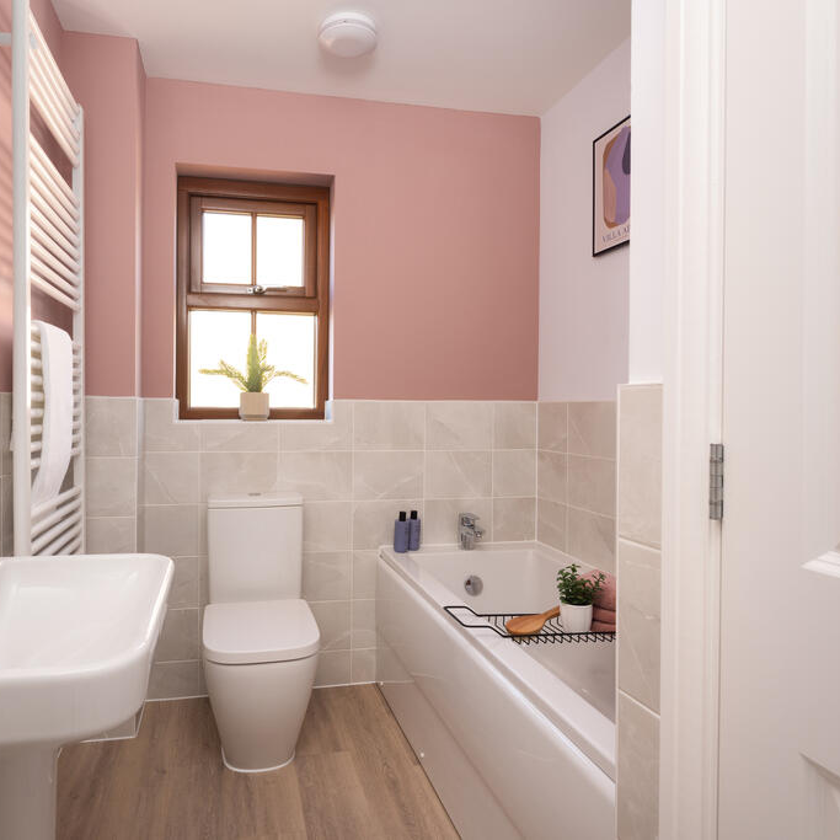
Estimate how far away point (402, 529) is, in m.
2.539
